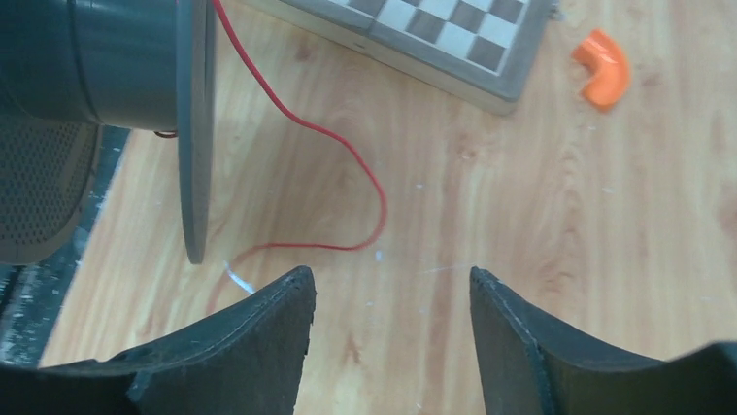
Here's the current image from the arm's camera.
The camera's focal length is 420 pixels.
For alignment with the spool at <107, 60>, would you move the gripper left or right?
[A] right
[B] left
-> B
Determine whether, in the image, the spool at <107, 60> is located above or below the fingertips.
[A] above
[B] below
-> A
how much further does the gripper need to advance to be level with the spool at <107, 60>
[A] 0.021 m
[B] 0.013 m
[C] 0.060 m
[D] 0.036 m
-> C
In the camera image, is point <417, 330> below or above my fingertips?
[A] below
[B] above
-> A
